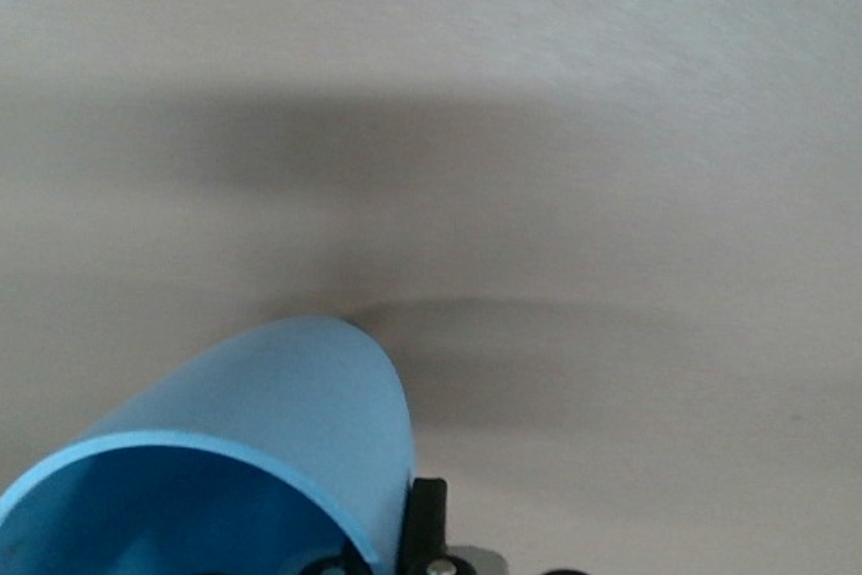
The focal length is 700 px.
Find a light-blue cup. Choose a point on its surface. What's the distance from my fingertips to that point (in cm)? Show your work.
Where the fingertips would meet: at (404, 516), depth ≈ 16.4 cm
Light-blue cup: at (268, 453), depth ≈ 11.4 cm
Forward = object depth − fingertip depth = 11.4 − 16.4 = -5.0 cm
Right of the fingertips ≈ -1.9 cm
Down from the fingertips ≈ -2.9 cm
Straight-line distance = √(forward² + right² + down²) = √((-5.0)² + (-1.9)² + (-2.9)²) = 6.1 cm
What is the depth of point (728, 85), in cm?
21.3
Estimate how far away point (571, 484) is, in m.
0.251
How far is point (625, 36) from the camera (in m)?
0.211
